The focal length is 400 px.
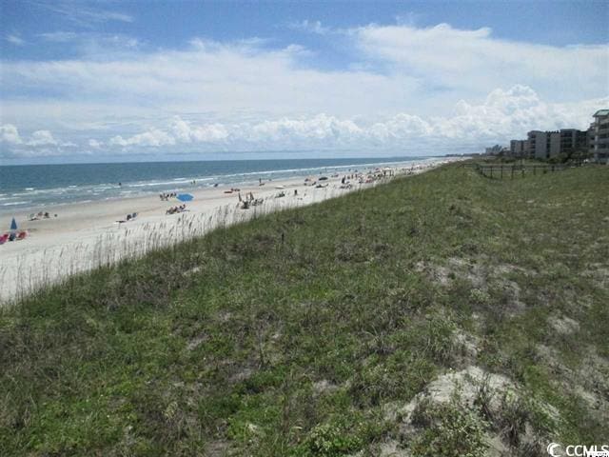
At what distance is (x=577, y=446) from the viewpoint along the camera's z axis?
13.7ft

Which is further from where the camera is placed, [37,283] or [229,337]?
[37,283]

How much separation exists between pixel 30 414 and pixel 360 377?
4.03 meters

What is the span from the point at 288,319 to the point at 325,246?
4307mm

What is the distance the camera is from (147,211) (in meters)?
33.6

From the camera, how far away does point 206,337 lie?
21.4 ft

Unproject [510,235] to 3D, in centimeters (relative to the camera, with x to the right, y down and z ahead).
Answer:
(667, 23, 1284)

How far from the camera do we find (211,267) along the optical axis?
31.0 feet

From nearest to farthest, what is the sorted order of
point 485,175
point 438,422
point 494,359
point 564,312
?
point 438,422 → point 494,359 → point 564,312 → point 485,175

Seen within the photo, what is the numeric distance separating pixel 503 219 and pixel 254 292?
11756 mm

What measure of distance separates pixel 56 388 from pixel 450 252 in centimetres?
882

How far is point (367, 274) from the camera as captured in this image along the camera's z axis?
8.70 meters

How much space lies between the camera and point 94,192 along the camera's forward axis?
5325cm

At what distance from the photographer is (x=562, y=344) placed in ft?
20.6

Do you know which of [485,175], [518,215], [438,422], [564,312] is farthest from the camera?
[485,175]

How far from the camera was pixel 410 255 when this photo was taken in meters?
9.99

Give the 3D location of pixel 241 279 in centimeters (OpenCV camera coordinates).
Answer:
(-139, 112, 873)

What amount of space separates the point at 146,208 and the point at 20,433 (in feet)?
110

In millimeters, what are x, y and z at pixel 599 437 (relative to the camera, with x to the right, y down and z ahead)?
(3261, 2312, 4391)

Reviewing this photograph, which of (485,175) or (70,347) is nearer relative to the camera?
(70,347)

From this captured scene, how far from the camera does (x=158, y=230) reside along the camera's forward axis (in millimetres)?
21469

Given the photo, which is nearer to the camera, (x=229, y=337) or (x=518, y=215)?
(x=229, y=337)

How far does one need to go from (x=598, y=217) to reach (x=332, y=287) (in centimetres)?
1270
